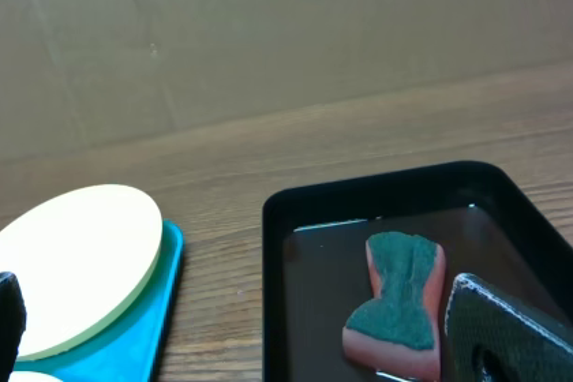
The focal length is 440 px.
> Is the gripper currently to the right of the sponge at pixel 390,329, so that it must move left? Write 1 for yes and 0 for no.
0
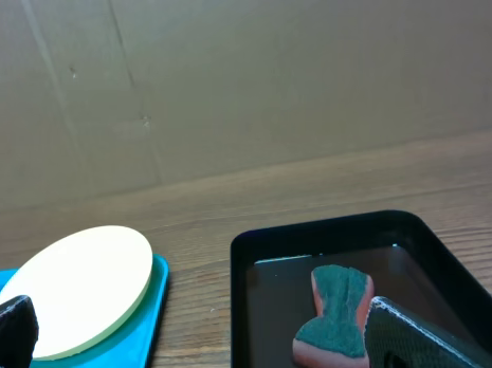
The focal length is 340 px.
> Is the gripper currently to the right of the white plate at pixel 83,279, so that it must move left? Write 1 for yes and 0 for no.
1
